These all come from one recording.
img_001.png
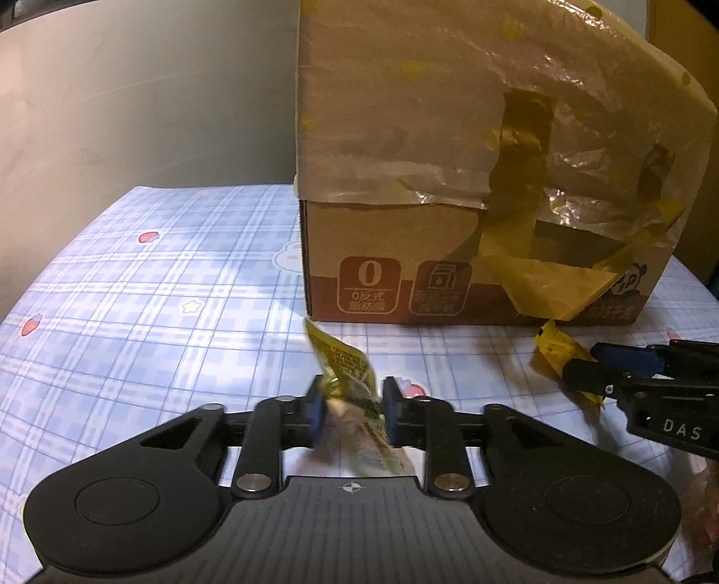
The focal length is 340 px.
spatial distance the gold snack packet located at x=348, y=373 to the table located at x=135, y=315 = 17.5cm
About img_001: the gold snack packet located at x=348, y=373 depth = 14.8cm
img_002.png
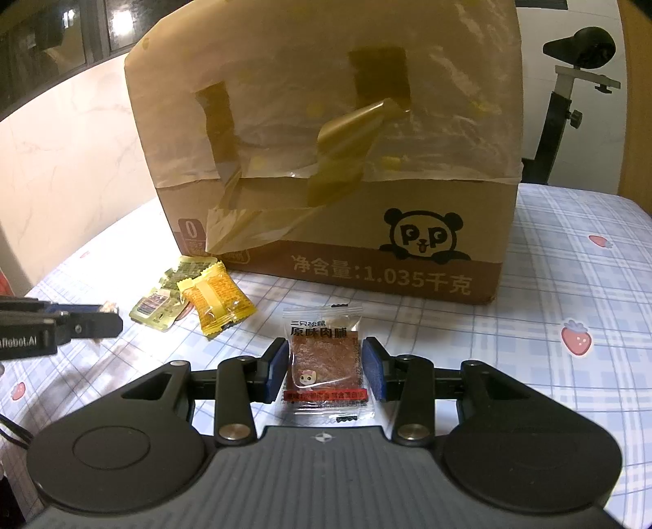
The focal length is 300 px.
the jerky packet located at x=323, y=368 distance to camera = 14.0cm
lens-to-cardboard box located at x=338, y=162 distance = 14.8cm
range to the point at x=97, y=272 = 32.1cm
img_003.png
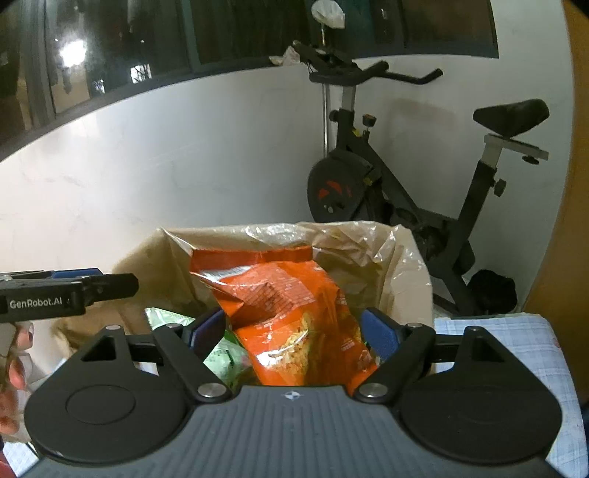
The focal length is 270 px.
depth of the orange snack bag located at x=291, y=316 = 11.4cm
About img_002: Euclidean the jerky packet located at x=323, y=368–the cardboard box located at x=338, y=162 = 10.2cm
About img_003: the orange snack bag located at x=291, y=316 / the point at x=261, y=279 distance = 2.2cm
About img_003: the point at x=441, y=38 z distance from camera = 76.9cm
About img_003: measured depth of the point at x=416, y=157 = 107.2cm
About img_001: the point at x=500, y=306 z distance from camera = 21.5cm
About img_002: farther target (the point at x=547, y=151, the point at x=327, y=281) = the point at x=547, y=151
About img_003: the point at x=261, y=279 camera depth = 12.4cm
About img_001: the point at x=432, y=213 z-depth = 16.9cm
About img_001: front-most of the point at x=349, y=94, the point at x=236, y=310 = the point at x=349, y=94
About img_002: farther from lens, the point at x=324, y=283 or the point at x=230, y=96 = the point at x=324, y=283
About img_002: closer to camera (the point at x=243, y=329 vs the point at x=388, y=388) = the point at x=388, y=388
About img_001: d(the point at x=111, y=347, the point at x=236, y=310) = 9.8cm
